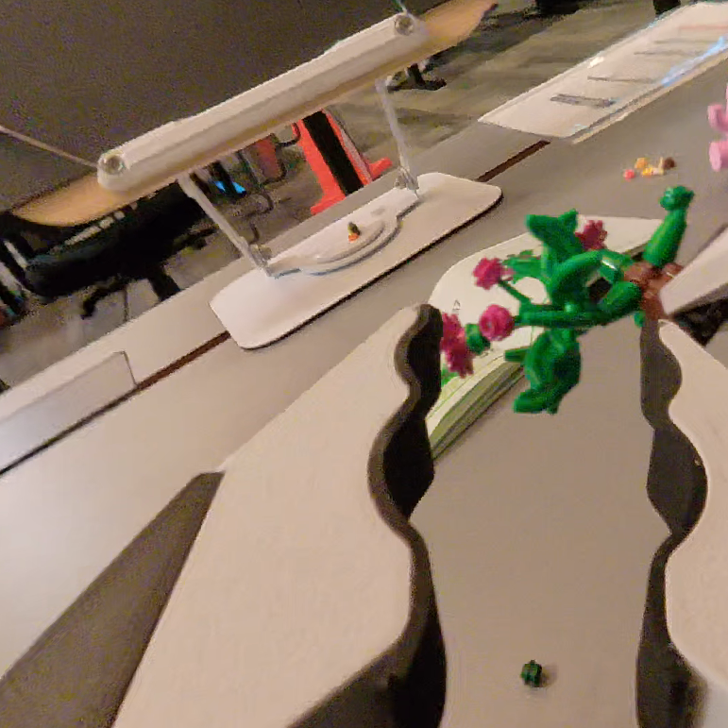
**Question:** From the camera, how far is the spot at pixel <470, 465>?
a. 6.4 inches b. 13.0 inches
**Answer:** b

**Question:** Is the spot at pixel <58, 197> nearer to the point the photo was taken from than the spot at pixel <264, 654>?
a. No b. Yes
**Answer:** a

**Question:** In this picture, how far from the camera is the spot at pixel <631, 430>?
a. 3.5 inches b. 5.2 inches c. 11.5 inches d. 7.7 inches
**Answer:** c

